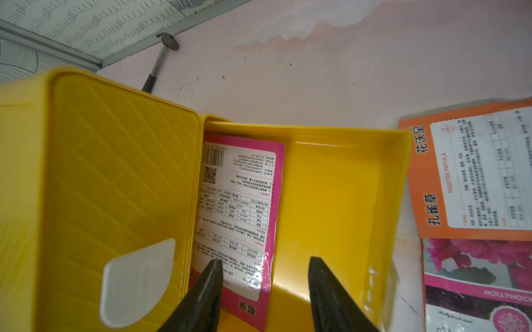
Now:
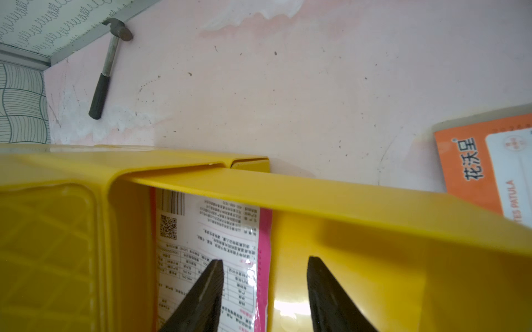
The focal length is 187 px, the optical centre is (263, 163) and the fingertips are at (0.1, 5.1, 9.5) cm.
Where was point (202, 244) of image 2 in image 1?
[233, 185]
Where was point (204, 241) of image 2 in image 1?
[235, 183]
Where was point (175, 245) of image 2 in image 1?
[213, 187]
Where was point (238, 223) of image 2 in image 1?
[260, 167]
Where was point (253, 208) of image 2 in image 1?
[272, 157]
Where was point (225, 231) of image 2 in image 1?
[251, 173]
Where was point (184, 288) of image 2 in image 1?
[217, 219]
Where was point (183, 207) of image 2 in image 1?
[222, 160]
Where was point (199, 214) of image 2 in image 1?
[233, 164]
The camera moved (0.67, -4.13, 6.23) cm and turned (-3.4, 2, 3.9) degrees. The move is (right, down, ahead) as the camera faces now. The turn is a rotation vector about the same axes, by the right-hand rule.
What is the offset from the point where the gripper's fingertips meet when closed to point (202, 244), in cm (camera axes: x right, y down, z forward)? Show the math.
Same point in image 1: (233, 185)
Lens distortion: small
Corrected for the turn = (233, 185) rotated by (3.4, -2, -3.9) degrees = (228, 176)
Disparity in y = 176 - 244 = -68 px
Pixels from centre = 176 - 163 = 13 px
Depth = (focal length × move down - pixels from centre × move ahead) / disparity = (187 × (-4.13) - 13 × 6.23) / (-68) = (-772.31 - 80.99) / (-68) = -853.3 / (-68) = 12.5 cm
Right of the camera ≈ -4.1 cm
Down from the camera ≈ 5.1 cm
From the fingertips = (right, down, depth) - fingertips = (-4.1, 5.1, 12.5) - (0.1, 5.1, 9.5) = (-4.2, 0.0, 3.0) cm
Between the fingers? no
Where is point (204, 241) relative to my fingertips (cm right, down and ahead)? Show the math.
Same point in image 1: (235, 183)
Lens distortion: small
Corrected for the turn = (235, 183) rotated by (3.4, -2, -3.9) degrees = (229, 174)
Disparity in y = 174 - 241 = -67 px
Pixels from centre = 174 - 163 = 11 px
Depth = (focal length × move down - pixels from centre × move ahead) / disparity = (187 × (-4.13) - 11 × 6.23) / (-67) = (-772.31 - 68.53) / (-67) = -840.84 / (-67) = 12.5 cm
Right of the camera ≈ -3.9 cm
Down from the camera ≈ 4.9 cm
From the fingertips = (right, down, depth) - fingertips = (-3.9, 4.9, 12.5) - (0.1, 5.1, 9.5) = (-4.0, -0.2, 3.0) cm
Between the fingers? no
